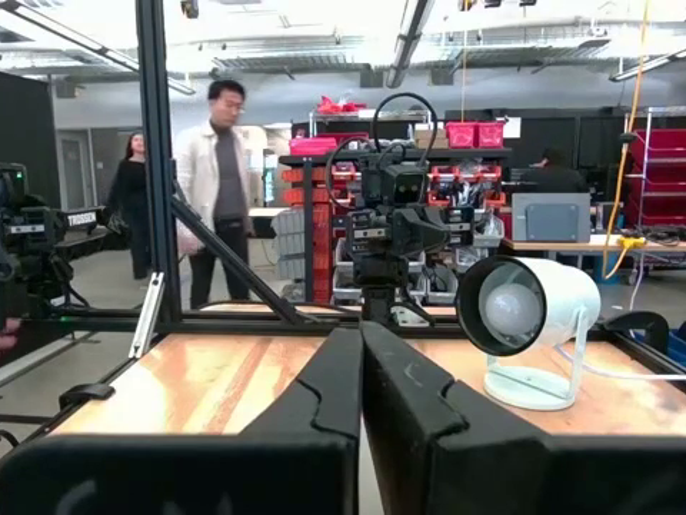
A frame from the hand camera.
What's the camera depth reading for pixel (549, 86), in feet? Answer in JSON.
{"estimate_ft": 15.6}
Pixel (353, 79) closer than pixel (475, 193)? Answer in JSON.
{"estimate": false}
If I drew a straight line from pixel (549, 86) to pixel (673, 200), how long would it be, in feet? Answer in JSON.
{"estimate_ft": 5.5}
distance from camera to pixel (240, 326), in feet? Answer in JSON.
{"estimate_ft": 2.5}
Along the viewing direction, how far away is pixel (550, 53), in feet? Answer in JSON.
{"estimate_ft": 15.3}
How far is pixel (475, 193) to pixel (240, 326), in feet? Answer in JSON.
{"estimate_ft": 5.7}
